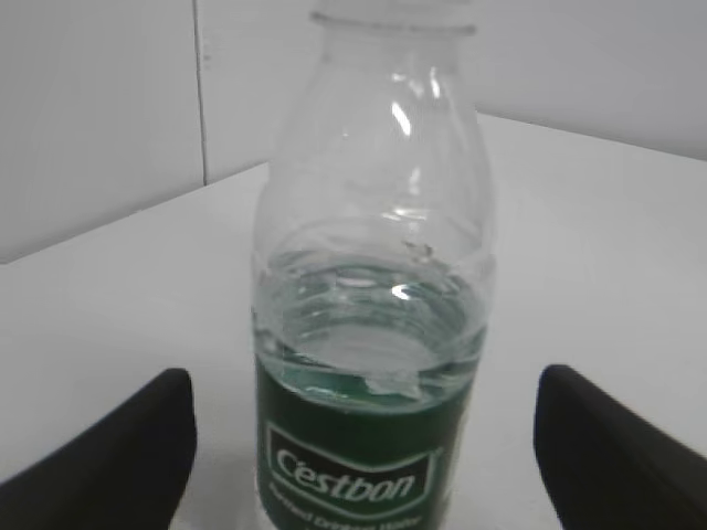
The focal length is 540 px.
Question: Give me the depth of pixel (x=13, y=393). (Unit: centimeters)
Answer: 20.9 cm

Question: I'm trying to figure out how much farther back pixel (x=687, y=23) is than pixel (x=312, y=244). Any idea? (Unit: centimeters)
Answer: 20.0 cm

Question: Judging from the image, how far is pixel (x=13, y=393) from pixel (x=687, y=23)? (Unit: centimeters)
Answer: 63.2 cm

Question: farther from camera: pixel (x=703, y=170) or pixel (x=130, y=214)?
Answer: Pixel (x=703, y=170)

